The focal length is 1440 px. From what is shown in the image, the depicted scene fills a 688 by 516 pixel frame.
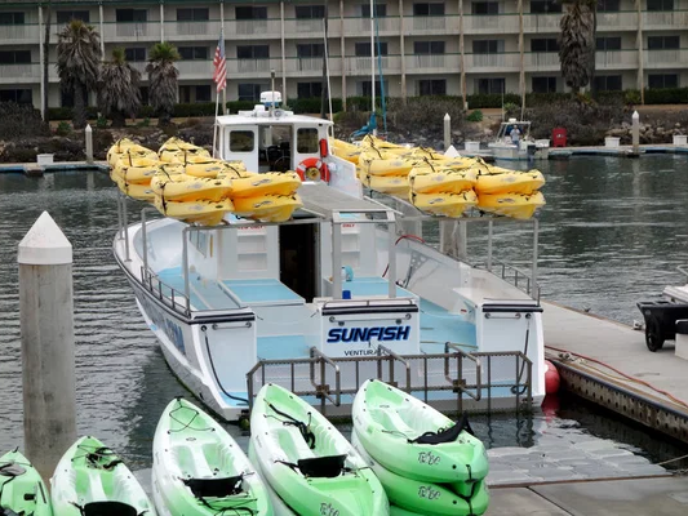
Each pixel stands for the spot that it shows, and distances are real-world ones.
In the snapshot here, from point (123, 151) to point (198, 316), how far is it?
7721 mm

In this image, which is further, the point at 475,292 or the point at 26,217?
the point at 26,217

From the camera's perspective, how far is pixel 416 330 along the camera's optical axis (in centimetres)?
2060

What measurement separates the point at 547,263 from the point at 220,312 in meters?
20.3

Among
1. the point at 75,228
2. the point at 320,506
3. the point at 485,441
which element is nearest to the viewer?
the point at 320,506

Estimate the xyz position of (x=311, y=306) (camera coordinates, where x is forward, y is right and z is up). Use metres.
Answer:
(21.55, -0.48, -0.72)

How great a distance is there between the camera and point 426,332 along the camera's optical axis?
22428 millimetres

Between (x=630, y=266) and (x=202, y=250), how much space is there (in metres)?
17.4

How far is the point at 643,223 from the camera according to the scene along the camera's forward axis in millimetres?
48550

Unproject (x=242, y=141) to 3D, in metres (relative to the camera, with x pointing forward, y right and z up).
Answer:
(26.22, -1.85, 2.12)

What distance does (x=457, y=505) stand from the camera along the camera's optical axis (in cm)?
1353

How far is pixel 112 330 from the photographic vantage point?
1168 inches

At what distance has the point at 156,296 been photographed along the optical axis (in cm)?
2296

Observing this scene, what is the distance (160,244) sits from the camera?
29263 mm

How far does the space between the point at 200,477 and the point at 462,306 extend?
35.2 ft

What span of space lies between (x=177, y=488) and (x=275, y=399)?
2.91 meters

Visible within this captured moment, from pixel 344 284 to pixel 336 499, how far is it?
10.3 m

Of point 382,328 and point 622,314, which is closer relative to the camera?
point 382,328

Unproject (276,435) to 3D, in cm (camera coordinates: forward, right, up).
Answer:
(1483, -69, -182)

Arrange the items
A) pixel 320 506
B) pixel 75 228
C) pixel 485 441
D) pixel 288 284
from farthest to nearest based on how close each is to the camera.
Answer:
pixel 75 228 → pixel 288 284 → pixel 485 441 → pixel 320 506

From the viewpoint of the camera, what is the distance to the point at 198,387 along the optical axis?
21251mm

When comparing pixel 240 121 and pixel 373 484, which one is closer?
pixel 373 484

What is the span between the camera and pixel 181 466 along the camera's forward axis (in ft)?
47.2
